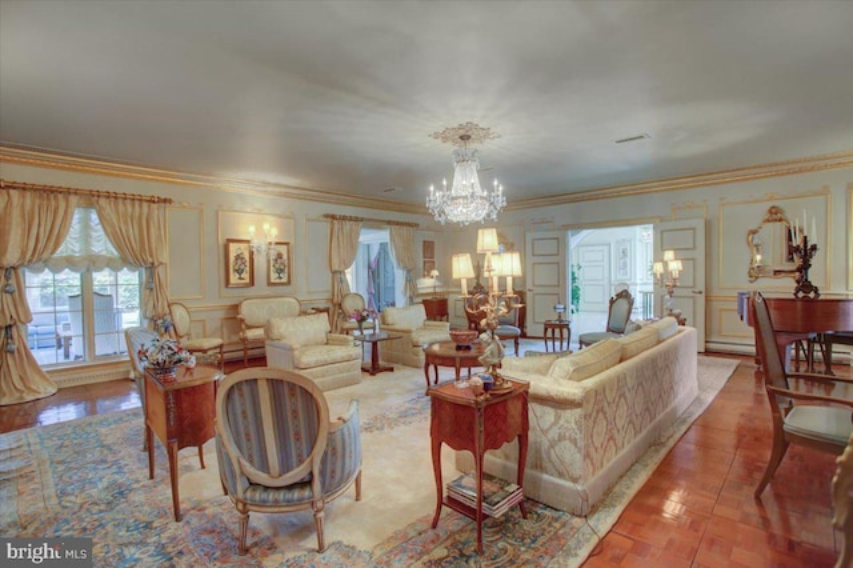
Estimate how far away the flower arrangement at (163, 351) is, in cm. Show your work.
Edge pixels: (138, 357), (195, 356)
Actual span ≈ 36.0 cm
Span in the image = √((195 - 138)² + (357 - 356)²) = 57 px
Focal length ≈ 430 px
Distance from the camera = focal length × actual span / span in the image = 430 × 36.0 / 57 = 271.6 cm
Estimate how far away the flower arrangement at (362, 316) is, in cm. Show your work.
Edge pixels: (347, 315), (377, 315)
Actual span ≈ 42.2 cm
Span in the image = 377 - 347 = 30 px
Distance from the camera = focal length × actual span / span in the image = 430 × 42.2 / 30 = 604.9 cm
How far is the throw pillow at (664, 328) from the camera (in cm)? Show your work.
Edge pixels: (658, 337), (679, 325)
Actual span ≈ 21.8 cm
Span in the image = √((679 - 658)² + (337 - 325)²) = 24 px
Distance from the camera = focal length × actual span / span in the image = 430 × 21.8 / 24 = 390.6 cm
